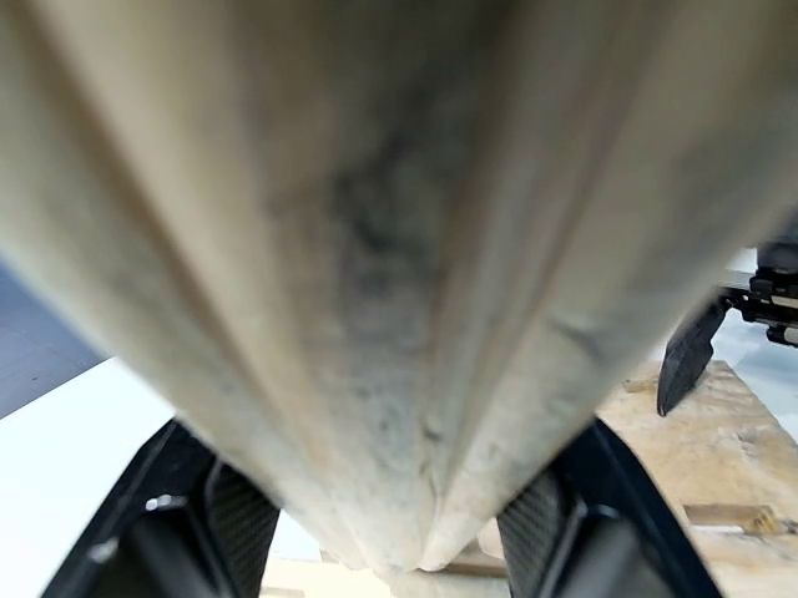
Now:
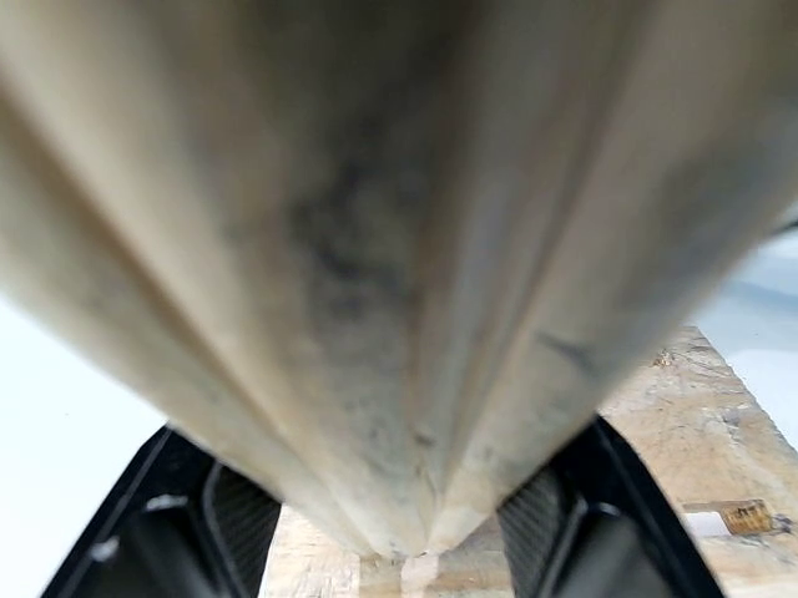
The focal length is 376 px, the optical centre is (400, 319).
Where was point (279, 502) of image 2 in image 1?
on the gripper
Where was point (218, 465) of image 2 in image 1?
on the gripper
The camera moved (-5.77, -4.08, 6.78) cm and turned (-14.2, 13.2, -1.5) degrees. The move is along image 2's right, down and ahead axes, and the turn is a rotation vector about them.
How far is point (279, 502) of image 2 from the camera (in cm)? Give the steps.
Same point in image 1: it moves with the camera, so can't triangulate
Depth: about 7.4 cm
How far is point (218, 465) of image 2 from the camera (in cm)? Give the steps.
Same point in image 1: it moves with the camera, so can't triangulate
Depth: about 5.7 cm
